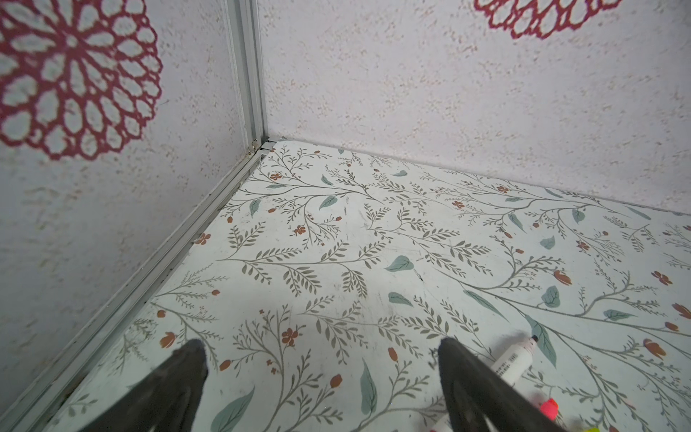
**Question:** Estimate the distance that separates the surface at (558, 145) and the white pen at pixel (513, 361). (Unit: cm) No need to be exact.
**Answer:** 36 centimetres

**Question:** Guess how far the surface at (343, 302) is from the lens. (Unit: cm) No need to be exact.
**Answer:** 23 centimetres

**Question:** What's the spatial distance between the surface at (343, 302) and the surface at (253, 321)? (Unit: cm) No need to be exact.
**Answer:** 8 centimetres

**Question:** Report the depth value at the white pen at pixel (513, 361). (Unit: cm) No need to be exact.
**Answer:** 18 centimetres

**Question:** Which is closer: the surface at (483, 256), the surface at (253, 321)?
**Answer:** the surface at (253, 321)

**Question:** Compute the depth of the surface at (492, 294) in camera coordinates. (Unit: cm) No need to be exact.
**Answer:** 24 centimetres

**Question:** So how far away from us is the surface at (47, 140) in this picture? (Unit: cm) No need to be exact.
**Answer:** 19 centimetres

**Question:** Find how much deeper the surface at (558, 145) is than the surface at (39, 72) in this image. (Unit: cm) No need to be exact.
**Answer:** 20 centimetres

